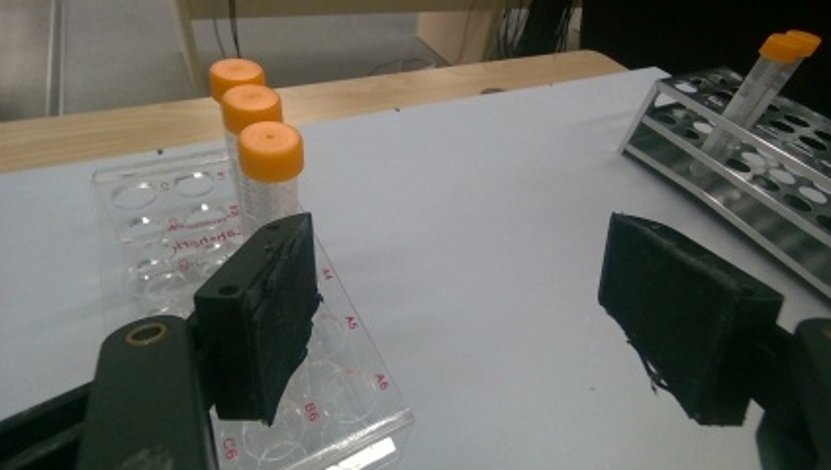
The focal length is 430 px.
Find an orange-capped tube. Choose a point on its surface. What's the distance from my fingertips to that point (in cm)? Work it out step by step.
Where the fingertips would meet: at (451, 263), depth ≈ 11.4 cm
Orange-capped tube: at (269, 141), depth ≈ 13.9 cm
Ahead = object depth − fingertip depth = 13.9 − 11.4 = 2.5 cm
Right of the fingertips ≈ -5.7 cm
Down from the fingertips ≈ -3.8 cm
Straight-line distance = √(ahead² + right² + down²) = √(2.5² + (-5.7)² + (-3.8)²) = 7.3 cm
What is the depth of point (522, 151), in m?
0.38
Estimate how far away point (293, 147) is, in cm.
14.1
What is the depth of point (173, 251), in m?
0.17
